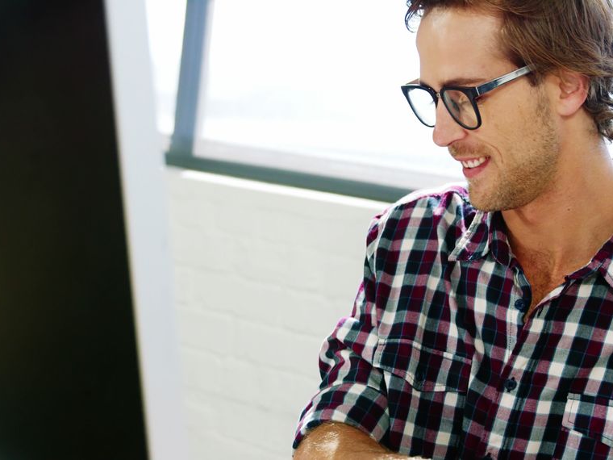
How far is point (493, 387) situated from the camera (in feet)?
3.85

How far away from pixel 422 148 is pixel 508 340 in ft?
2.92

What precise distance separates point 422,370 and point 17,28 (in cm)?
97

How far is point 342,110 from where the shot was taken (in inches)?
84.0

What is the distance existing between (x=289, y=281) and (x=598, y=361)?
1.05m

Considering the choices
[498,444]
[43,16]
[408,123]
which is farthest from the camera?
[408,123]

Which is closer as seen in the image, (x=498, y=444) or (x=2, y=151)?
(x=2, y=151)

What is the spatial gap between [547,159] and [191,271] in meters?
1.25

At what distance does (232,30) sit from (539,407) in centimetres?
150

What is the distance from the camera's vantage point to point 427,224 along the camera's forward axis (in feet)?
4.29

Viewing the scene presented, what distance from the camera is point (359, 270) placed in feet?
6.29

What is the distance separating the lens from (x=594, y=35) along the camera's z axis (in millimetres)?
1231

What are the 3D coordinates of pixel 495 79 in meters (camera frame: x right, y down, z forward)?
(0.28, -0.22, 1.19)

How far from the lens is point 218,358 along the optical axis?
7.37 ft

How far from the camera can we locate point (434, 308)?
4.13 ft

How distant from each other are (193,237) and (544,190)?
3.96 ft

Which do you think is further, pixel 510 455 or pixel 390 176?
pixel 390 176

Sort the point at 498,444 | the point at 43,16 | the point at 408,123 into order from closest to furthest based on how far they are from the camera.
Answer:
1. the point at 43,16
2. the point at 498,444
3. the point at 408,123

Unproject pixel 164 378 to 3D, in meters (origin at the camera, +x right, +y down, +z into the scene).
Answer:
(-0.07, 0.07, 0.41)

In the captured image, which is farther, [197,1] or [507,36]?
[197,1]

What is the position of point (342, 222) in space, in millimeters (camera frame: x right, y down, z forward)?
(85, -18, 1937)

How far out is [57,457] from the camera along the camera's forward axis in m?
0.42

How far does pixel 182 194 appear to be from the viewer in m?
2.21
